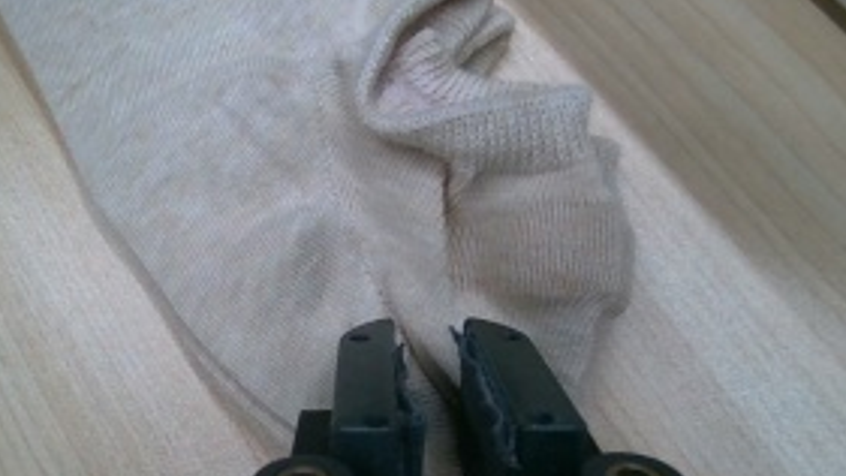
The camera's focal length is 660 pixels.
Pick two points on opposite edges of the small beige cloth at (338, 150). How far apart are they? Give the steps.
True span ≈ 8.4 cm
Opposite edges: (149, 272), (503, 44)
Apparent span = √((503 - 149)² + (272 - 44)²) = 421 px
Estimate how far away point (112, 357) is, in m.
0.12
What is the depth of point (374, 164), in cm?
10.3
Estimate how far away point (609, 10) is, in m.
0.13
